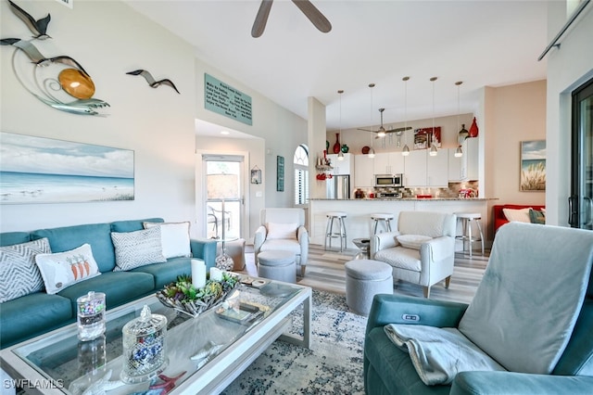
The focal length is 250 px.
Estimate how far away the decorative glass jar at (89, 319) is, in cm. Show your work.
Edges: (91, 291), (91, 340)
True size ≈ 25.9 cm
Apparent size = 340 − 291 = 49 px
Distance = focal length × true size ÷ apparent size = 250 × 25.9 ÷ 49 = 132.1 cm
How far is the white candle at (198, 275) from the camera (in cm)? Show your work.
Edges: (198, 259), (199, 289)
True size ≈ 18.8 cm
Apparent size = √((199 − 198)² + (289 − 259)²) = 30 px
Distance = focal length × true size ÷ apparent size = 250 × 18.8 ÷ 30 = 156.7 cm
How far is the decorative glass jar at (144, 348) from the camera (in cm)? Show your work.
Edges: (146, 304), (143, 382)
True size ≈ 33.9 cm
Apparent size = √((146 − 143)² + (382 − 304)²) = 78 px
Distance = focal length × true size ÷ apparent size = 250 × 33.9 ÷ 78 = 108.7 cm
